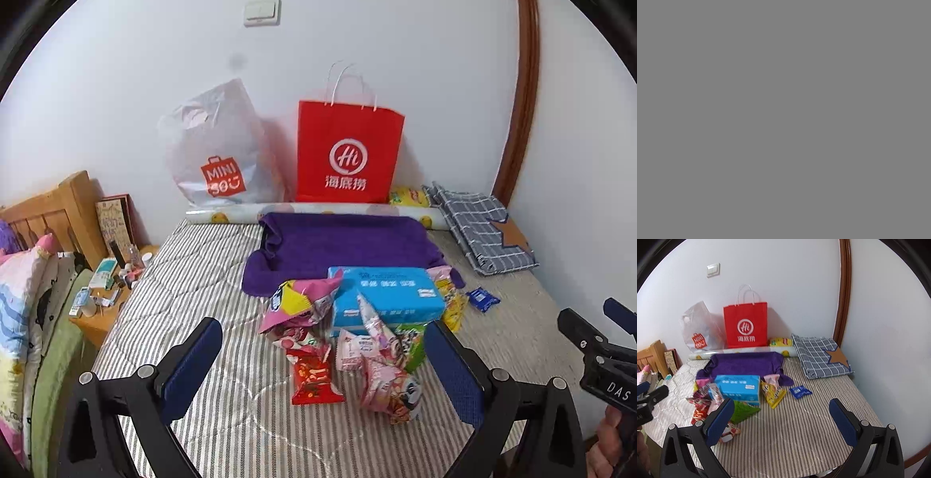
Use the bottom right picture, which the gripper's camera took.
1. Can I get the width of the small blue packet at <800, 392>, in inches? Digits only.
2.3
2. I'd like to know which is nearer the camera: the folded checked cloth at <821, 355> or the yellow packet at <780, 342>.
folded checked cloth
